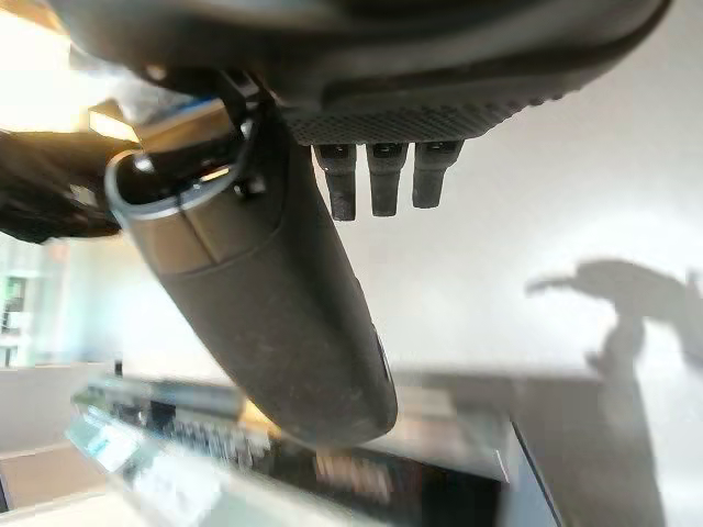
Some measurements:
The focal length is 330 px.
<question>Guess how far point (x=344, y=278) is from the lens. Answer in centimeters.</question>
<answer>approx. 7 centimeters</answer>
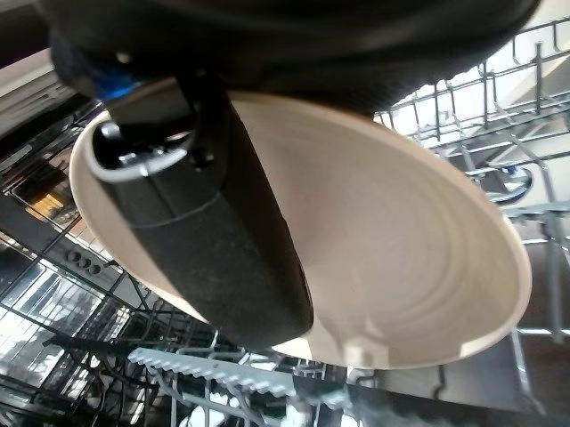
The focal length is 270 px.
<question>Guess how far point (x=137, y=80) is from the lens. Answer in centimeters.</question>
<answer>approx. 5 centimeters</answer>
